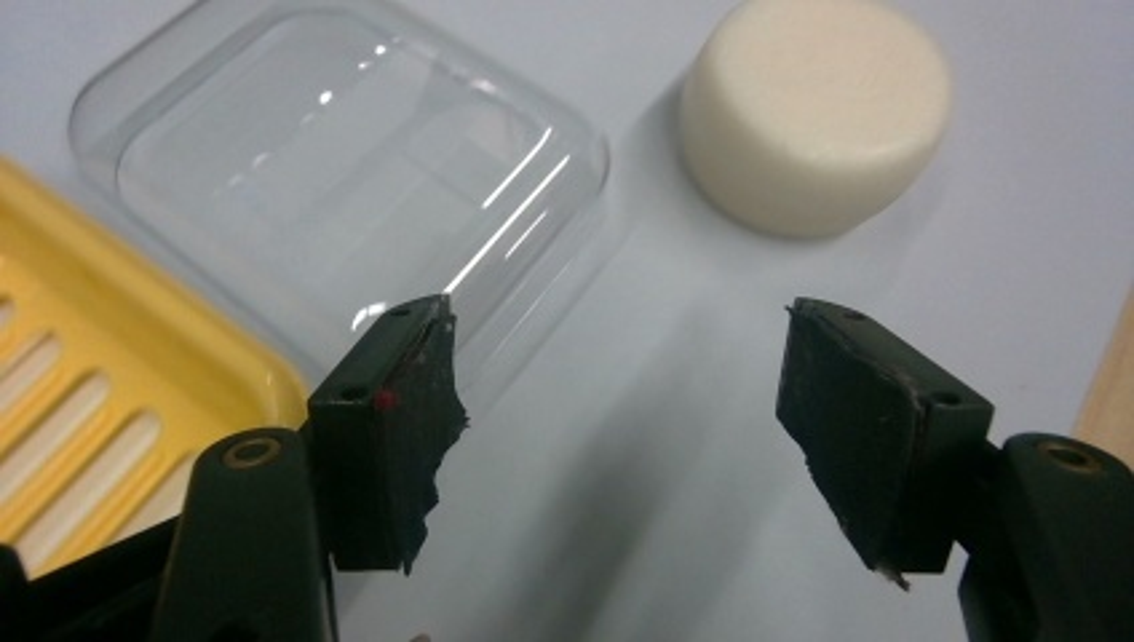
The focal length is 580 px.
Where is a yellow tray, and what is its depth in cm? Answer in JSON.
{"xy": [108, 362], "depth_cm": 14.0}
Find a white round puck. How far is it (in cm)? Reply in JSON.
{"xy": [817, 113], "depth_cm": 13.7}
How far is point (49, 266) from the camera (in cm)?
14.5
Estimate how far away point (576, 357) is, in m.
0.154
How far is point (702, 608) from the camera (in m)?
0.132
